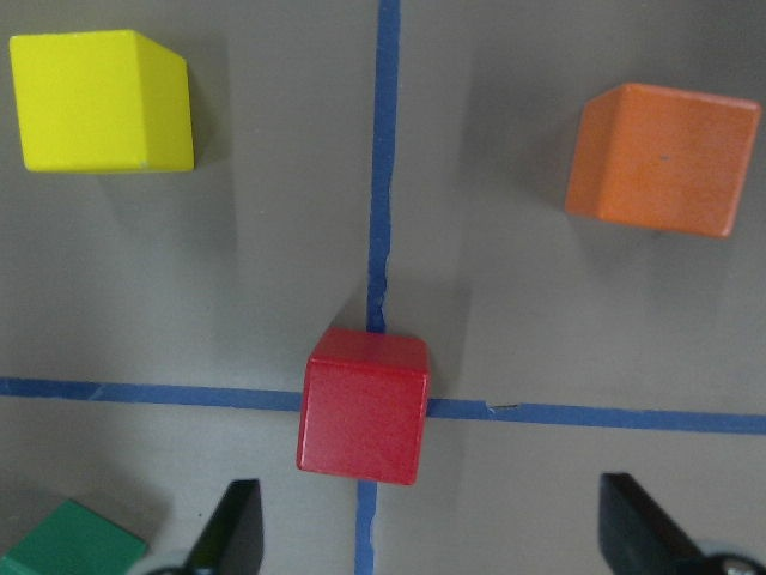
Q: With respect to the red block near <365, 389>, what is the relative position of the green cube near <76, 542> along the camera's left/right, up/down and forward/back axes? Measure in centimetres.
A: left by 14.2cm, down by 8.3cm and forward by 5.1cm
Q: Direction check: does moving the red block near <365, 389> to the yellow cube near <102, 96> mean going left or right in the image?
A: left
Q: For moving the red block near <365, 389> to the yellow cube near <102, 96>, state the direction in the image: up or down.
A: up
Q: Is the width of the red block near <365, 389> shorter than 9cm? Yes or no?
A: yes
